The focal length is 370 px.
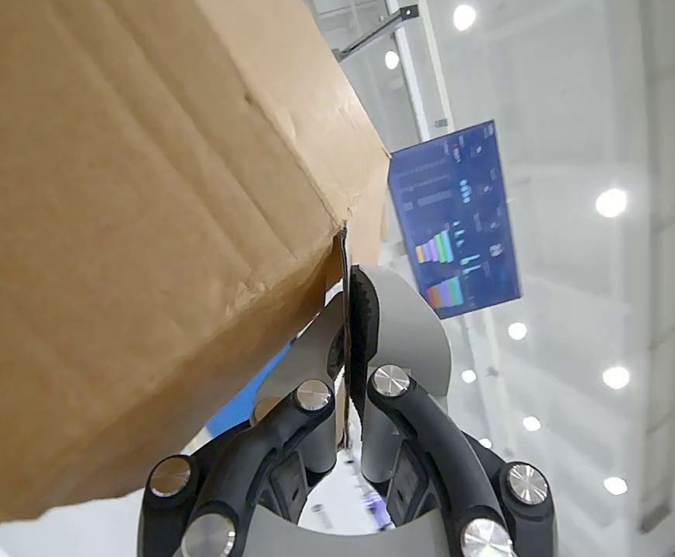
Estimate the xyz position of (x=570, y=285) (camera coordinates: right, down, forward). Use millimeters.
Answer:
(2531, 84, 4027)

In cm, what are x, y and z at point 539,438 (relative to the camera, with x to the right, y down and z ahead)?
(288.4, 234.2, 529.7)

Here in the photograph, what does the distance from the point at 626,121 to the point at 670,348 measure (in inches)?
91.83

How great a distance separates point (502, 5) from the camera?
3.20 meters

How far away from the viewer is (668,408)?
3.73 m

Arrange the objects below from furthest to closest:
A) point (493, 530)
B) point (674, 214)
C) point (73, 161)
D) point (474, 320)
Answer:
point (474, 320) → point (674, 214) → point (73, 161) → point (493, 530)

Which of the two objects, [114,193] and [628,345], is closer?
[114,193]

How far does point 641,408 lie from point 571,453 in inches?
56.83

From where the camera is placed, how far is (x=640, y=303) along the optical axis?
11.358ft

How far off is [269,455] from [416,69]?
4531mm

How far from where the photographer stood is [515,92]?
11.345 feet

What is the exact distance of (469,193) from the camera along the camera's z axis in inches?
129.54

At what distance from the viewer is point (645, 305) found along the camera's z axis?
3422 millimetres

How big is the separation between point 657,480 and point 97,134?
5.85 m

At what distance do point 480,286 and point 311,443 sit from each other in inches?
147.99

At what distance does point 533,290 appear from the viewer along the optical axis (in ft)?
14.68

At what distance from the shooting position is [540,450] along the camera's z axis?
5.34 metres

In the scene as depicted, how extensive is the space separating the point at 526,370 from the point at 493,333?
75.0 cm

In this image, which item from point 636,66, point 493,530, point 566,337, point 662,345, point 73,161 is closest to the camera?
point 493,530

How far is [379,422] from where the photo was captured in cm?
8.3

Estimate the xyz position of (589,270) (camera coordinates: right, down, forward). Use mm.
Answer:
(2585, -84, 3778)

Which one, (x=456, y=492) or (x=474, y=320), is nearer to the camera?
(x=456, y=492)

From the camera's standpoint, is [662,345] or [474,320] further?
[474,320]
